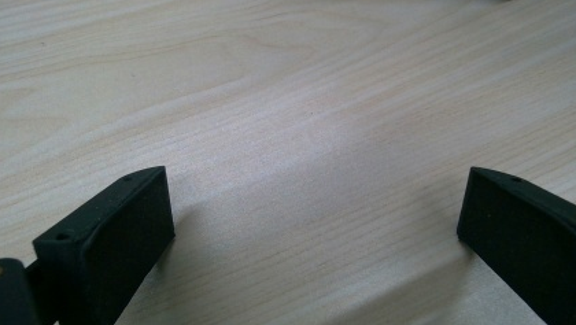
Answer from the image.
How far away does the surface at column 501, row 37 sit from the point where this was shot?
I'd estimate 17.1 cm.
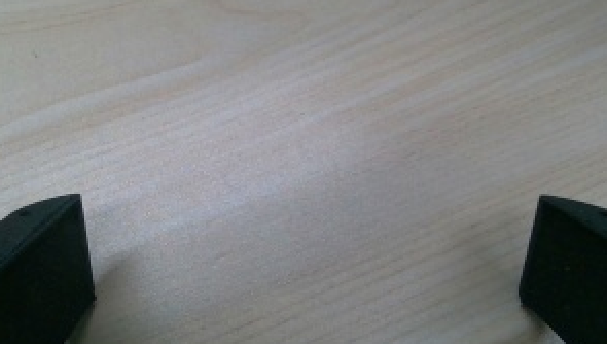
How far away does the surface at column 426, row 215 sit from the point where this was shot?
I'd estimate 13.1 cm.
